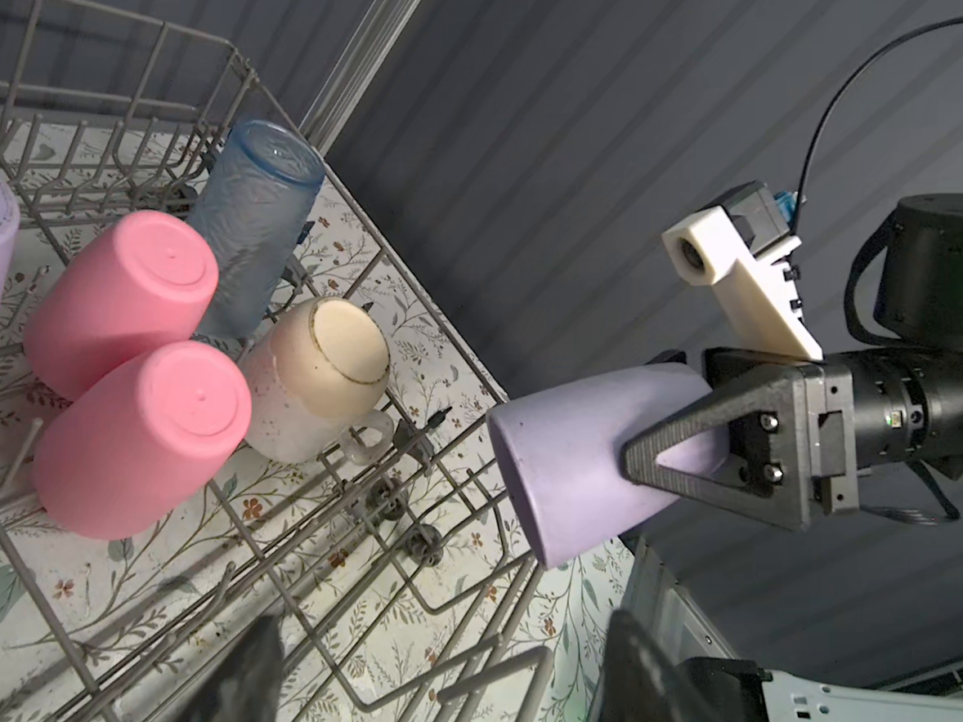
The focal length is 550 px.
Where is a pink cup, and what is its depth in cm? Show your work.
Location: (127, 300)
Endpoints: (34, 370), (204, 241)
Apparent size = √((204 - 34)² + (370 - 241)²) = 213 px
Real size ≈ 11.9 cm
Distance = focal length × real size / apparent size = 550 × 11.9 / 213 = 30.7 cm
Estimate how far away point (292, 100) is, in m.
0.783
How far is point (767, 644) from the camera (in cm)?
70.4
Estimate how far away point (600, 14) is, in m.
0.642
